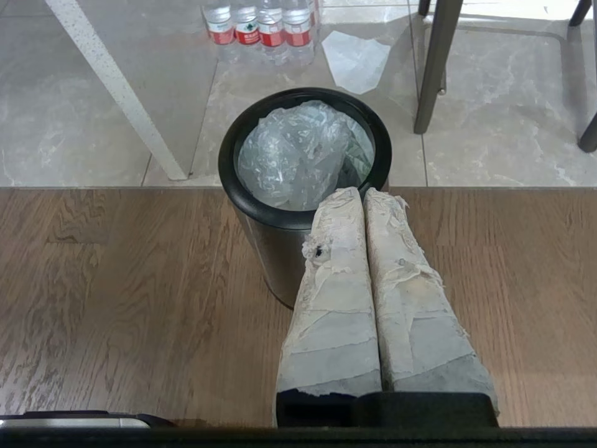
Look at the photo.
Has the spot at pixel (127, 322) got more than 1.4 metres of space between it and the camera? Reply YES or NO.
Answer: NO
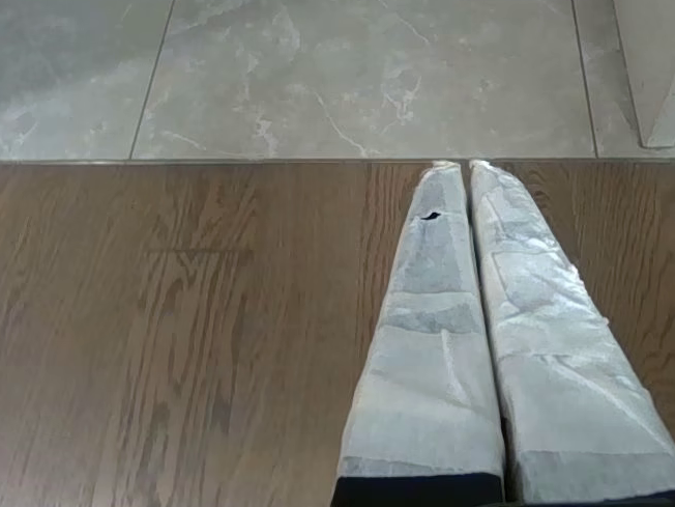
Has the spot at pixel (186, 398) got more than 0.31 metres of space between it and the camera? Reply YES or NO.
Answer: YES
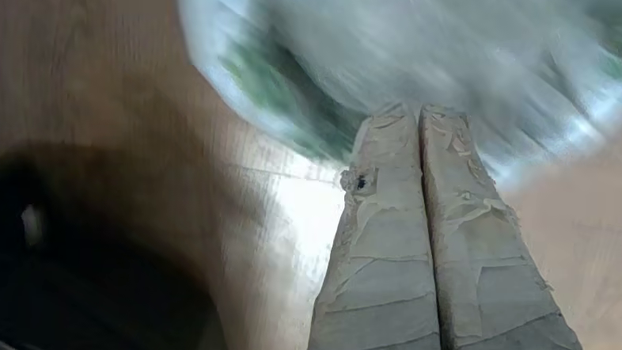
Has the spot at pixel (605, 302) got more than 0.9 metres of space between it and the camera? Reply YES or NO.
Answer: NO
